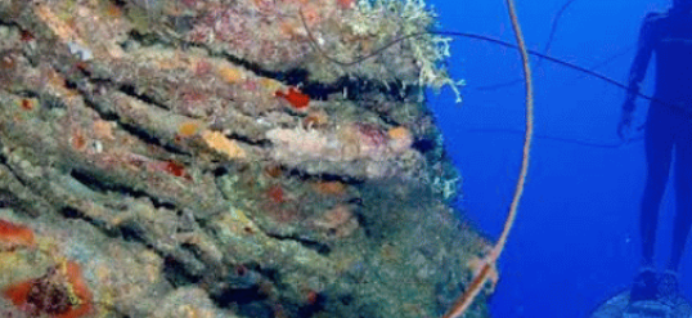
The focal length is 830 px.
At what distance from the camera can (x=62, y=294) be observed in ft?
12.6

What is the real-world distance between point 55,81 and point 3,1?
45 centimetres

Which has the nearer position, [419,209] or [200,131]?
[200,131]

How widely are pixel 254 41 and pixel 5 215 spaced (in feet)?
4.59

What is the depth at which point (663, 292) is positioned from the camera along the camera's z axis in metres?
14.6

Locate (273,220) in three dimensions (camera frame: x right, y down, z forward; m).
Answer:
(-0.40, 0.34, 4.58)

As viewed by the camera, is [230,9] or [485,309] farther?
[485,309]

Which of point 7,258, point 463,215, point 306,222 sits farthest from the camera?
point 463,215

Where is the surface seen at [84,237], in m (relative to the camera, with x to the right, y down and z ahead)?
(-1.26, 0.38, 4.06)

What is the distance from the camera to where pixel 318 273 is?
15.9 ft

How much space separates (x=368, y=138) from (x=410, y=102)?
25.1 inches

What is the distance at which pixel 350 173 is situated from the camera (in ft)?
14.5

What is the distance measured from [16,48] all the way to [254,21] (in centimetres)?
118

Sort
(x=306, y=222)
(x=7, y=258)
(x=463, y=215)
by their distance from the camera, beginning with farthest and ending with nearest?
(x=463, y=215), (x=306, y=222), (x=7, y=258)

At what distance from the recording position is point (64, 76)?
4141 millimetres

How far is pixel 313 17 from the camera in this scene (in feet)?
13.5

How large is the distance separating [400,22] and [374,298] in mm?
1677

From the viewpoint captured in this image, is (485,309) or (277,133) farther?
(485,309)

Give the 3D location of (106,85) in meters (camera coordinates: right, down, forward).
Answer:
(-1.18, -0.36, 4.13)

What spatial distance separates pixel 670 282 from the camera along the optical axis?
14972 mm

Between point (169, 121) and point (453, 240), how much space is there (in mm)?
2168

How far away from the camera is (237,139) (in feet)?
14.0

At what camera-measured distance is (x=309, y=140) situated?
13.9ft
